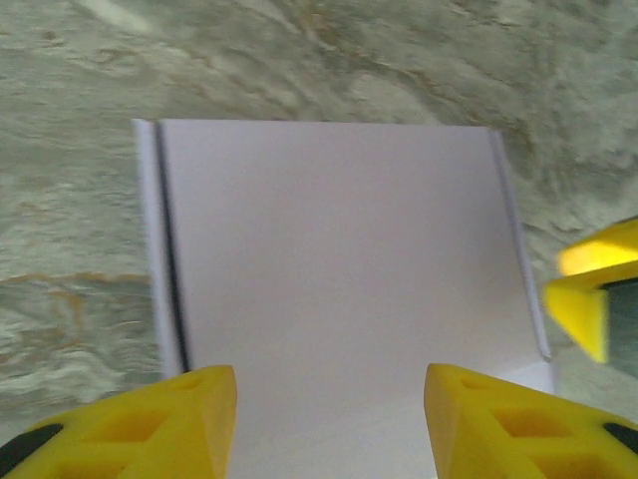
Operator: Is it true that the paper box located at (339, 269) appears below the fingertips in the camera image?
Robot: no
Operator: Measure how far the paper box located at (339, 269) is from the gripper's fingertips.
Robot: 0.091 m
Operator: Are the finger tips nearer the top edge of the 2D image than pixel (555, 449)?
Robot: yes
